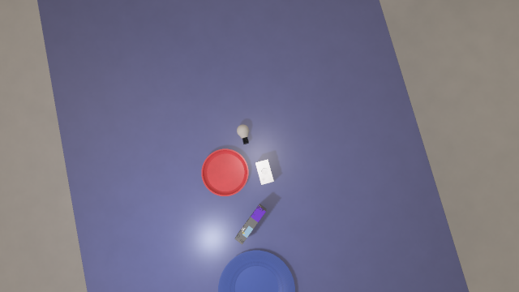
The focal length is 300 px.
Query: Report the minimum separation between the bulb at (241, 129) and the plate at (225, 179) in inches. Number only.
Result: 1.1
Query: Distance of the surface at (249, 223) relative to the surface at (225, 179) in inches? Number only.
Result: 5.8
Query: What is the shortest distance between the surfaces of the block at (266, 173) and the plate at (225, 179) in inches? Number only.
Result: 0.9
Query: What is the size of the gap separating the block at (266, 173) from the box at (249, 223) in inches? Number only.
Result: 2.0
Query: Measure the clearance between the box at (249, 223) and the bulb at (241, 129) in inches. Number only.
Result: 6.6
